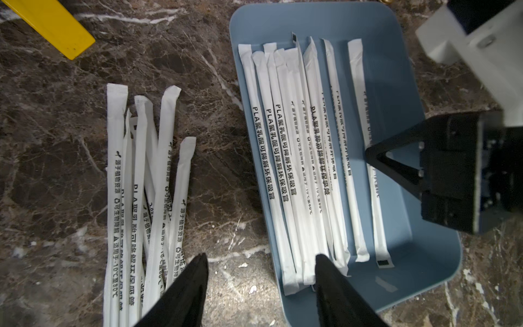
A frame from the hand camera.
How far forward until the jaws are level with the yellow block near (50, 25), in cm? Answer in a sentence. Moving straight along its axis, the tool tip reaches the level of the yellow block near (50, 25) after 12.5 centimetres.
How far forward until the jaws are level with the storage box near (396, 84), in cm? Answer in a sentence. Moving straight along its axis, the tool tip reaches the level of the storage box near (396, 84) after 15.8 centimetres.
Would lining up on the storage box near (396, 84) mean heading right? Yes.
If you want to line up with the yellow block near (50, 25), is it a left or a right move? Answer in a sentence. In the photo, the yellow block near (50, 25) is found to the left of the gripper.
